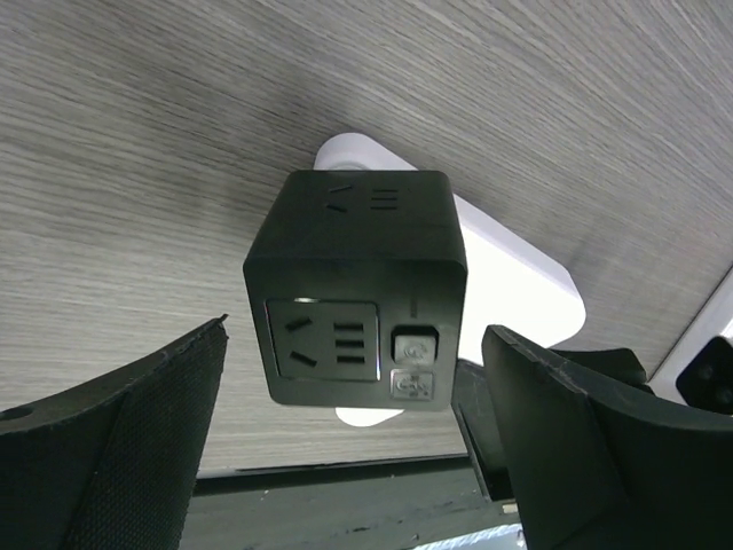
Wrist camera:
Guess how far the surface at (575, 406) is from the lens. In cm, please. A rough figure will do. Number only.
9
The surface at (581, 76) and the surface at (387, 337): distance? In cm, please. A rough figure will do. Number only.
19
I want the one farther from the camera, the surface at (259, 304) or the surface at (144, 126).
surface at (144, 126)
Which is nearest the camera out of the surface at (581, 76) and the surface at (387, 337)?
surface at (387, 337)
What distance separates the surface at (617, 358) from the camera? In cm, please. A rough figure will do. Number only.
26
Quick check: how far is the surface at (144, 126) from the surface at (302, 221)? In cm, please. A rough figure will do. Number only.
7
Work out how far the surface at (302, 221) is from the camera's viewpoint. In cm, please. A rough figure will do. Number only.
13
